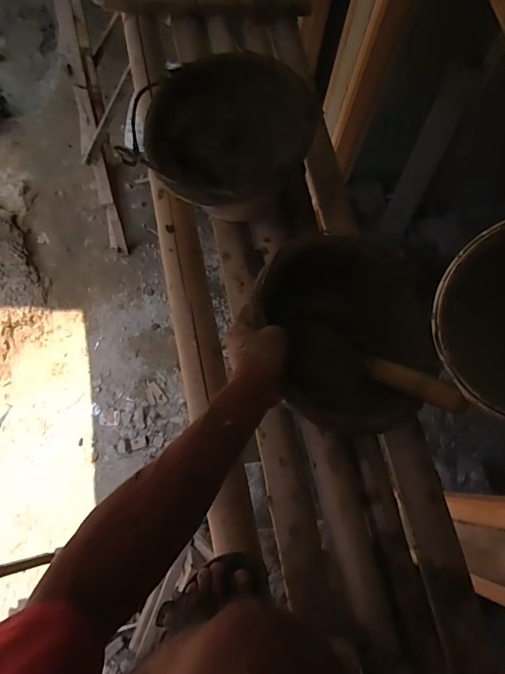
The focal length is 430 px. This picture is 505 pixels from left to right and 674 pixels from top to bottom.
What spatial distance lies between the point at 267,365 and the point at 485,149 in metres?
2.417

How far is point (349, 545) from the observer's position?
601mm

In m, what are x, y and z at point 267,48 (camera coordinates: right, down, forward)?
(0.032, -0.628, 0.933)

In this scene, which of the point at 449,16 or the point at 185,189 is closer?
the point at 185,189

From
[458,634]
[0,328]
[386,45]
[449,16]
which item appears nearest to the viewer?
[458,634]

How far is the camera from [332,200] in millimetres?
778

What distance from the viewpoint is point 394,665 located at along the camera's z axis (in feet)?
1.765

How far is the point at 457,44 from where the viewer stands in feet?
7.178

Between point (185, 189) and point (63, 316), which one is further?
point (63, 316)

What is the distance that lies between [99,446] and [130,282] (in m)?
1.060

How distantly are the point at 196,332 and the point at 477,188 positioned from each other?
7.175 ft

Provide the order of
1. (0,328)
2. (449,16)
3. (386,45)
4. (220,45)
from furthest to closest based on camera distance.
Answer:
(0,328), (449,16), (386,45), (220,45)

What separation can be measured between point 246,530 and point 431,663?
0.293 meters

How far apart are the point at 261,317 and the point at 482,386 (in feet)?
1.391

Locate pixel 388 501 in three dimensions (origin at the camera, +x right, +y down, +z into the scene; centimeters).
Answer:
(20.5, 24.8, 64.3)

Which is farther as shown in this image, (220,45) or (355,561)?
(220,45)

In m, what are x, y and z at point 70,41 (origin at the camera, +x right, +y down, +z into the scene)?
(-0.761, -1.237, 1.792)

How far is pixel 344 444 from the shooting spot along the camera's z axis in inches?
25.60

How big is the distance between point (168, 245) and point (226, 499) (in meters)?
0.412

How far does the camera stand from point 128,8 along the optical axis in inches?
34.44

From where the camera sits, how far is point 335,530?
2.013 ft

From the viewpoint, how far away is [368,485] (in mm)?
642

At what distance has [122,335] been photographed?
2.700 meters
